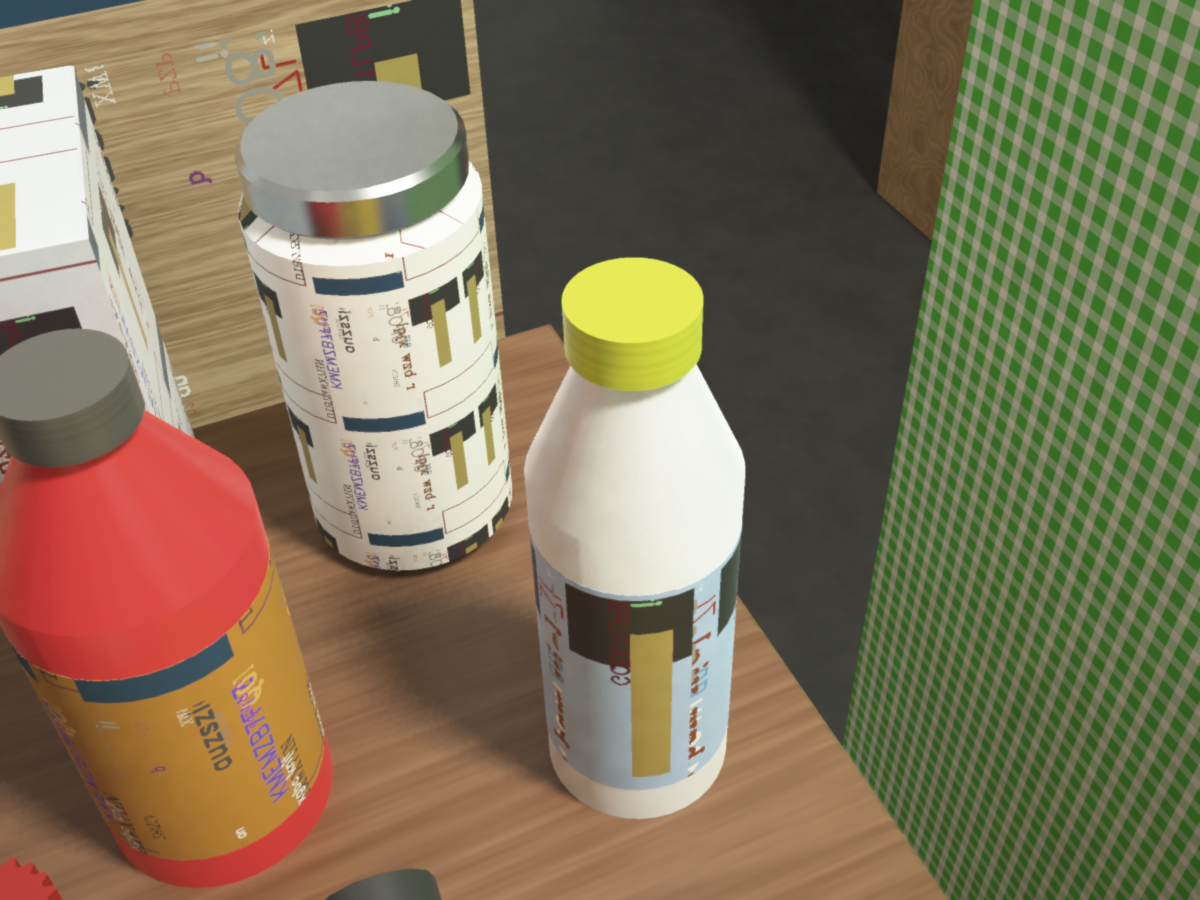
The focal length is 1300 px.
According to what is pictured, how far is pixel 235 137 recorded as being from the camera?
1.749ft

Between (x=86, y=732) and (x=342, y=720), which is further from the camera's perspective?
(x=342, y=720)

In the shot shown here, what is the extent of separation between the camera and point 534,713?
0.40 m

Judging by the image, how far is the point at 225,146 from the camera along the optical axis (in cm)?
53.4

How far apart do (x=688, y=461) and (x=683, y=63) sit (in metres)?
2.01

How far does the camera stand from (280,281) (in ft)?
1.18

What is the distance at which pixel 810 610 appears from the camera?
1.32 meters

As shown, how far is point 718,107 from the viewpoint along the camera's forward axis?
2078mm

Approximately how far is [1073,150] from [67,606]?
1.335 ft

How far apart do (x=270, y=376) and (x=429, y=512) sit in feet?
0.75

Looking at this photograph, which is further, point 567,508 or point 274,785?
point 274,785

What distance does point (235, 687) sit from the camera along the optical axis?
1.029 feet

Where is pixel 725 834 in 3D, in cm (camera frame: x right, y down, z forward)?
(3.5, 10.8, 36.5)

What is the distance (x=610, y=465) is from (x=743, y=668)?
0.14 m

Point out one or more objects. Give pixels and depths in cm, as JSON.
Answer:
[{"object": "jar", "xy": [380, 317], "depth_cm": 36.2}]

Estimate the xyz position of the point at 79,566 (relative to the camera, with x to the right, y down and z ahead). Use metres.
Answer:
(-0.111, 0.025, 0.279)

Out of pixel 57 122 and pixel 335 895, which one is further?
pixel 57 122

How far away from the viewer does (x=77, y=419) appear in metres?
0.27
